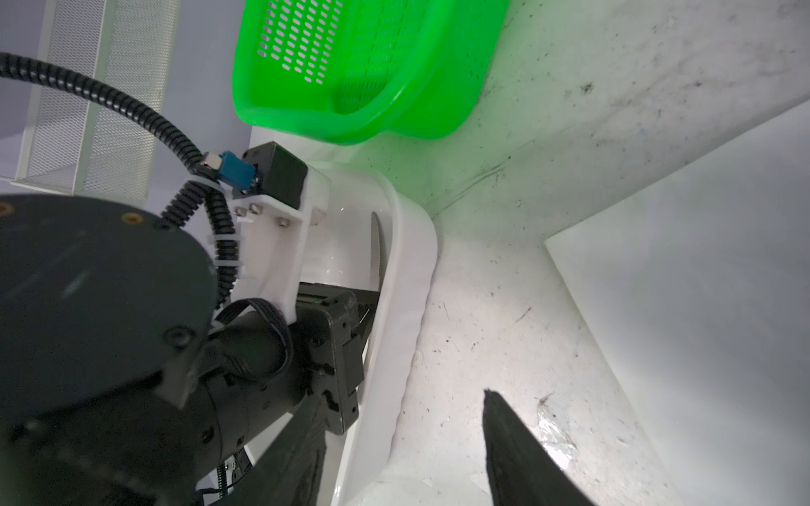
Measured left/right from the fingertips, the napkin @ <701, 285> sits 139 mm to the right.
In the gripper's forward direction, the gap from the tips to the napkin @ <701, 285> measures 45 mm.
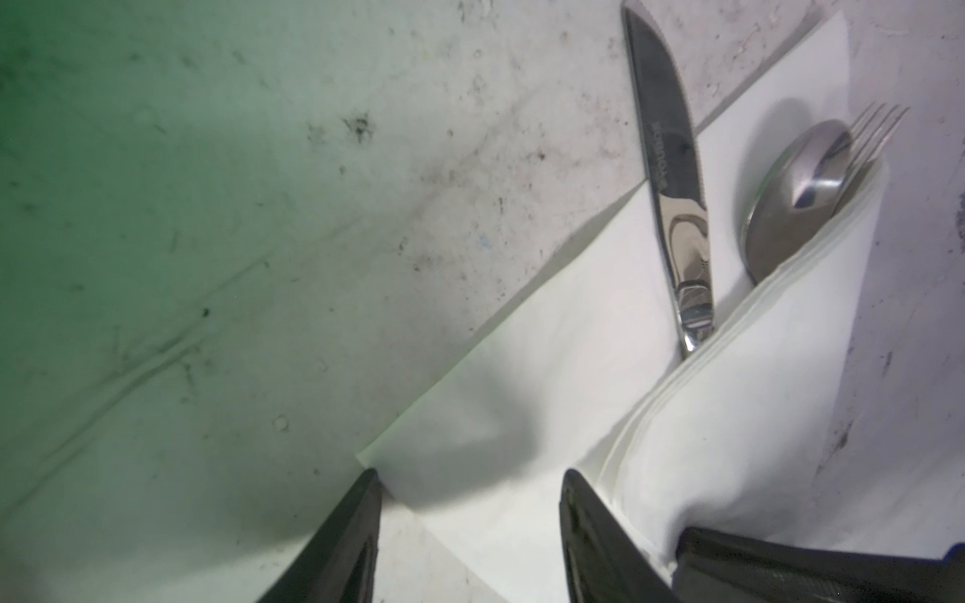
Measured left/right from the fingertips, the utensils @ <674, 171> sits 64 mm to the right.
In the gripper's forward direction, the gap from the tips to the utensils @ <674, 171> measures 49 mm.
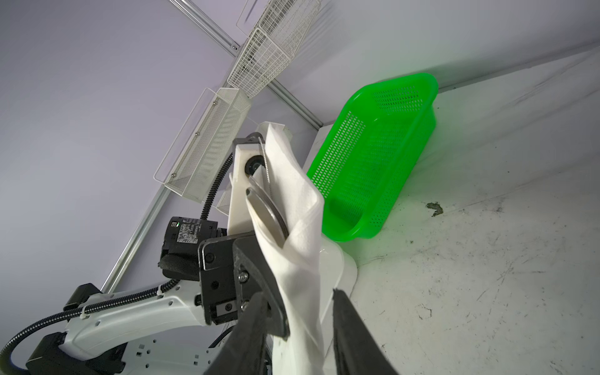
Measured left/right from the fingertips, the utensils @ <268, 211> sits 15 mm to the left.
In the gripper's forward direction, the gap from the tips to the utensils @ <268, 211> measures 39 mm.
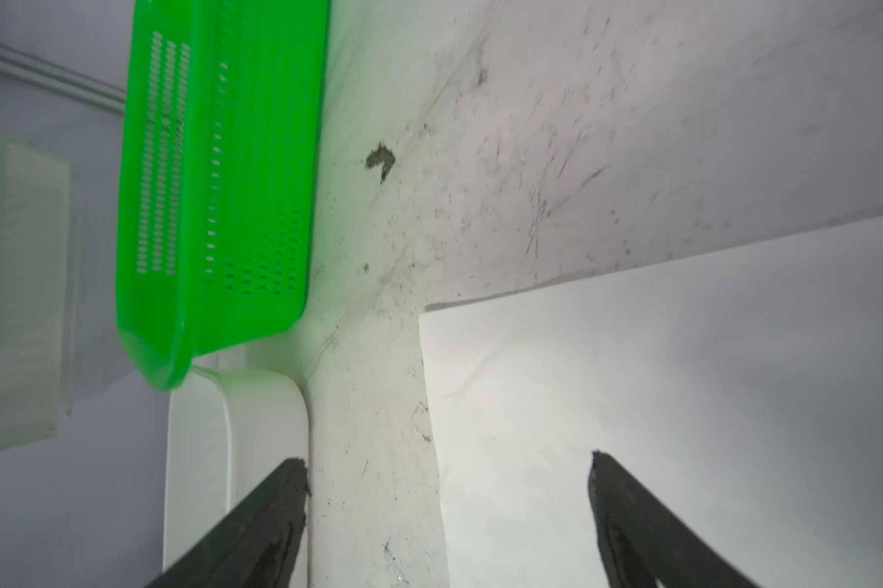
Measured left/right from the fingertips, the paper napkin @ <693, 406> sits 92 mm to the right.
In the gripper's forward direction, the gap from the tips to the paper napkin @ <693, 406> measures 26 mm.
